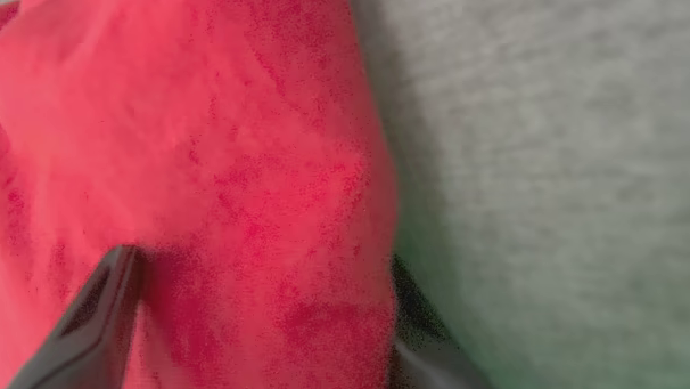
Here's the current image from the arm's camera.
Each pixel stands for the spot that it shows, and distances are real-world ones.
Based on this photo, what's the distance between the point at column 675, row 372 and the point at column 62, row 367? 3.0 in
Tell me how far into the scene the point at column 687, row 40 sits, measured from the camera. 2.2 in
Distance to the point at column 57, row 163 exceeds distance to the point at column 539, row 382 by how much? 1.8 in
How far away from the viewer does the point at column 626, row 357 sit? 2.8 in
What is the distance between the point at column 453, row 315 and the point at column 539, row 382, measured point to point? 0.6 in
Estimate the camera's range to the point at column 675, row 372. 2.6 in
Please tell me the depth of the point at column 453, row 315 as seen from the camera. 3.4 in
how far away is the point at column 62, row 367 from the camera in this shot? 2.8 in
